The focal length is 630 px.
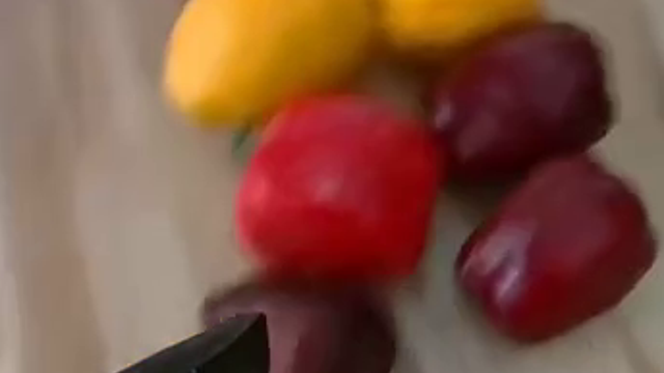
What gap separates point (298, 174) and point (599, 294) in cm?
12.3

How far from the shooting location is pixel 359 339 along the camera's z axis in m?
0.224

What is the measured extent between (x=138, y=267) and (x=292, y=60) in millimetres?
119

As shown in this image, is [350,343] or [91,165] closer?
[350,343]

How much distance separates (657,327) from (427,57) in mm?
162

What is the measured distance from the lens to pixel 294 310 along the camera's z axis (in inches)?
8.92

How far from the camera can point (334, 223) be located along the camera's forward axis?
232mm

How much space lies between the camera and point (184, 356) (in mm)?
89

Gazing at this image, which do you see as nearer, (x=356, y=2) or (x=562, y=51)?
(x=562, y=51)

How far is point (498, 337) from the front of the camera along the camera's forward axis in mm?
267

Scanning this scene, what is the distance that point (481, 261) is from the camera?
236mm

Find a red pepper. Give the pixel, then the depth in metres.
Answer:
(336, 182), 0.233 metres

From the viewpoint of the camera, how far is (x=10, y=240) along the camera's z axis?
12.50 inches

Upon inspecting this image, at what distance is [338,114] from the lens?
25.2cm

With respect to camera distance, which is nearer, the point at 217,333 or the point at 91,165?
the point at 217,333

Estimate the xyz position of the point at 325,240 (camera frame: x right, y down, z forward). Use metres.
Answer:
(-0.002, 0.020, 0.235)

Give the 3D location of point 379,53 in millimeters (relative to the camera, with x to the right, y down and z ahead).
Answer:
(23, -62, 299)

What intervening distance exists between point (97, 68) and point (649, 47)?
286mm
